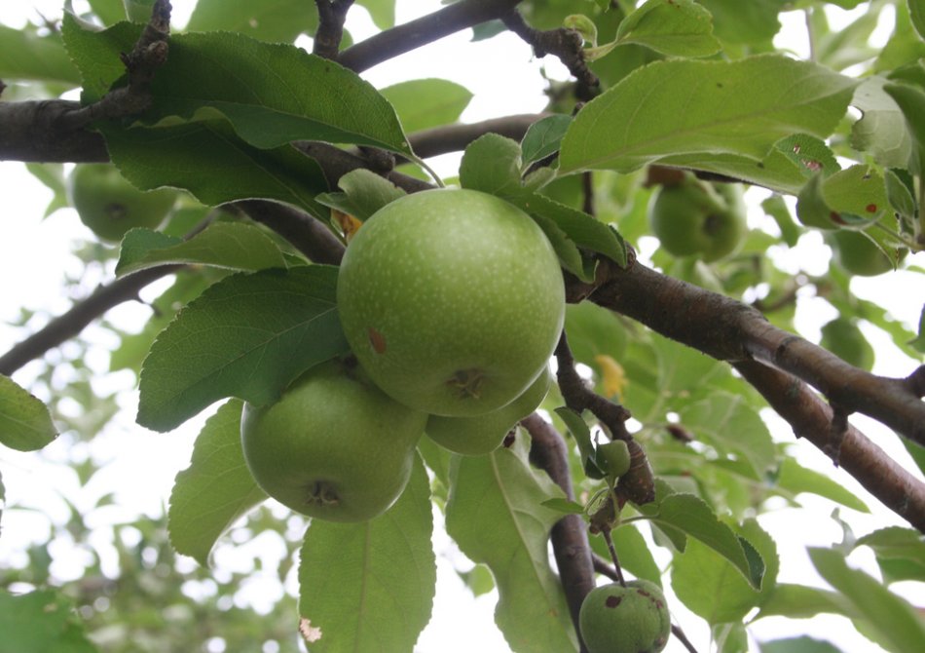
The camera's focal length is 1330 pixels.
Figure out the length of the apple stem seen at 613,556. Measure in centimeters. 2.2 centimeters
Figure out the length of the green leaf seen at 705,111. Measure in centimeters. 8.8 centimeters
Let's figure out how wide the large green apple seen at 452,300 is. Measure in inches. 2.7 inches
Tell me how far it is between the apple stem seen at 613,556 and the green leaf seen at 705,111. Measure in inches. 7.0 inches
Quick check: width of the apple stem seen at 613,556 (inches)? 0.1 inches
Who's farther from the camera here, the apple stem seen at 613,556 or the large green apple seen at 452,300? The apple stem
